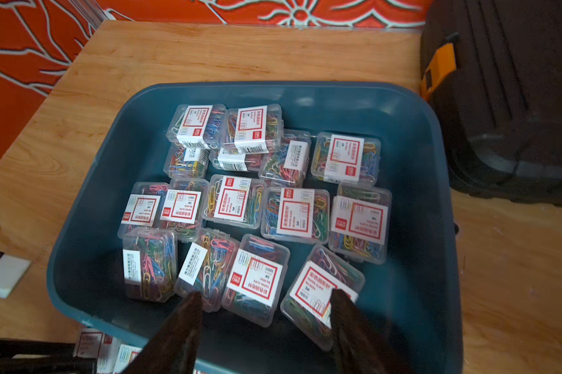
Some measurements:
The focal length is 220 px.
[request] Needed: the hand-frame displacement taking the fingertips to the teal storage box @ (412,141). Report lengths in centimeters. A rough figure will do. Return JSON. Count right and down and forward as positive.
[reply] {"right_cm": 14, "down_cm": -3, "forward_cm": 14}
